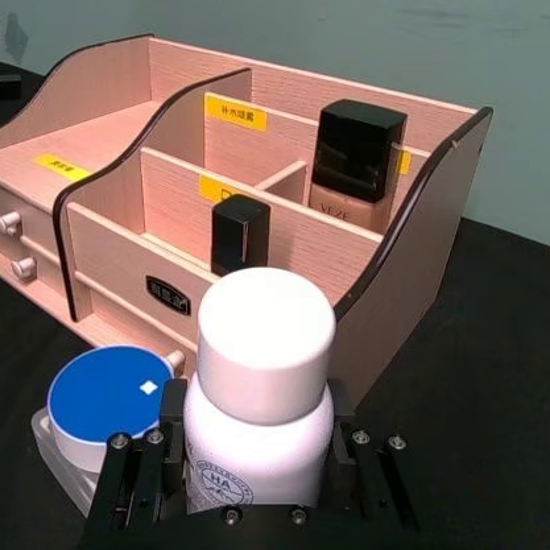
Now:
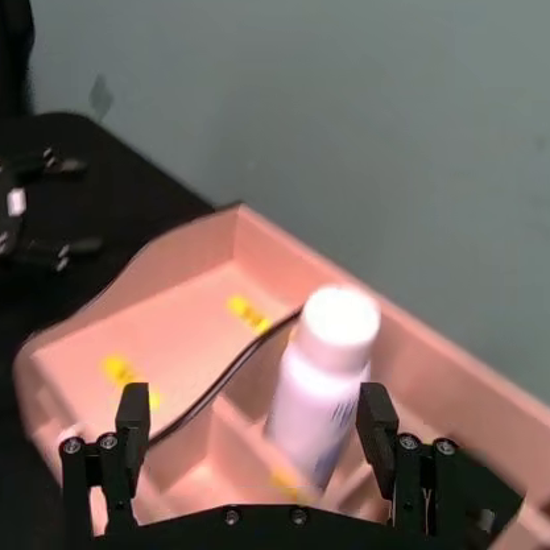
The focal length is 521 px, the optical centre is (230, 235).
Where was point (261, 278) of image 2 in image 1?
hidden
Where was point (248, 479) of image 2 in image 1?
[185, 212]
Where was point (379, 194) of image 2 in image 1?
[281, 35]
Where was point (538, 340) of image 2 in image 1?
hidden
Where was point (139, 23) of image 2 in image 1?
out of view
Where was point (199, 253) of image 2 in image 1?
[118, 81]
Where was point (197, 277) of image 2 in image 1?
[120, 108]
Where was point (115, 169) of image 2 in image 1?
hidden
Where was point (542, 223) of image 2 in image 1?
[419, 7]
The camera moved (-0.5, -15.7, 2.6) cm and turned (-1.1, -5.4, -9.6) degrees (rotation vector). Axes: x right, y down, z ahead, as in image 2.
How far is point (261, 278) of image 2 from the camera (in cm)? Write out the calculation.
In image 1: hidden, so can't triangulate
Depth by eye ≈ 40.8 cm
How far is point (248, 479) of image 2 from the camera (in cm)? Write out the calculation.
In image 1: (185, 212)
Lens distortion: small
With the camera's turn undone = (185, 212) rotated by (1.1, 5.4, 9.6) degrees = (239, 199)
Disparity in y = 199 - 479 = -280 px
Pixels from centre = 199 - 235 = -36 px
Depth = (focal length · move down - pixels from centre · move ahead) / disparity = (521 · (-15.7) - (-36) · 2.6) / (-280) = (-8179.7 - (-93.6)) / (-280) = -8086.1 / (-280) = 28.9 cm
